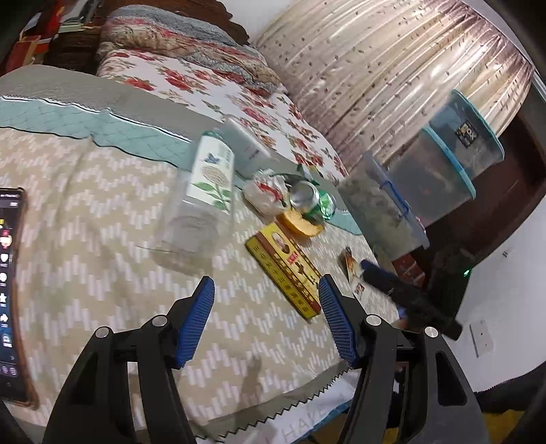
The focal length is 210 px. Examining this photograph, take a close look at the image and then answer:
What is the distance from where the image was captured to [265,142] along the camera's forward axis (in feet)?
2.45

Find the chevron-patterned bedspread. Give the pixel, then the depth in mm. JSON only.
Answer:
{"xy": [102, 212], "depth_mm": 145}

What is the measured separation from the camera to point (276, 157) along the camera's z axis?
1.800ft

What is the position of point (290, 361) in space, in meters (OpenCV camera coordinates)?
(0.023, 0.137, 0.189)

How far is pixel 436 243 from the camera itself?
3.727ft

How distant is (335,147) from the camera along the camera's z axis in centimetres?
146.1

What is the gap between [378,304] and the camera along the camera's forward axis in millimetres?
429

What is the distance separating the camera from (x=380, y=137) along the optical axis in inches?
47.73

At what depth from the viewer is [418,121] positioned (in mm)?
997

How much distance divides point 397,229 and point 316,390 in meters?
0.73

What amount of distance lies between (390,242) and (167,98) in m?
0.96

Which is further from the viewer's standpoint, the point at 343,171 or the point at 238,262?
the point at 343,171

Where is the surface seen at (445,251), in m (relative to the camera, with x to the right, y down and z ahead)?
(0.256, 0.030, 0.221)

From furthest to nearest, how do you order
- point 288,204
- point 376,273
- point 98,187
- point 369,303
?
point 369,303, point 288,204, point 376,273, point 98,187

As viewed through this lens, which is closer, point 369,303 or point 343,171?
point 369,303

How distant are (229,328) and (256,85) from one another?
156.1 cm

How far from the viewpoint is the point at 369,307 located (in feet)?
1.26

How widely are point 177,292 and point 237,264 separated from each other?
0.260ft
